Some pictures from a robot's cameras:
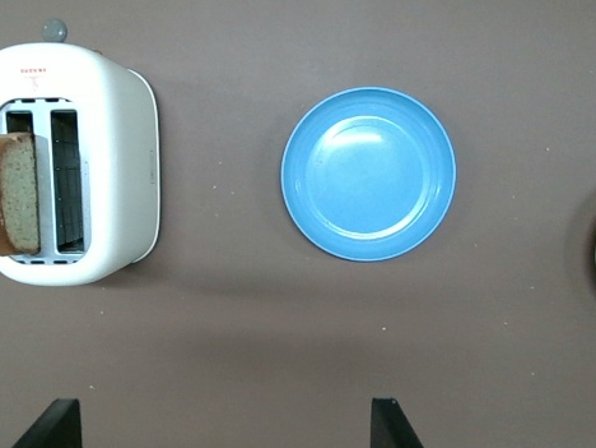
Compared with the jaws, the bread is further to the left in the image.
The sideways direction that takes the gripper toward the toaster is left.
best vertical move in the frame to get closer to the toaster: up
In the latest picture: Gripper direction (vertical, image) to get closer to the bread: up.
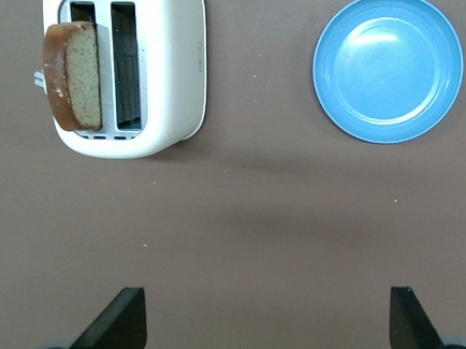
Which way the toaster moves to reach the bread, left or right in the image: left.
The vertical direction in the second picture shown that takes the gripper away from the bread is down.
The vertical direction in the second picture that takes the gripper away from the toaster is down.
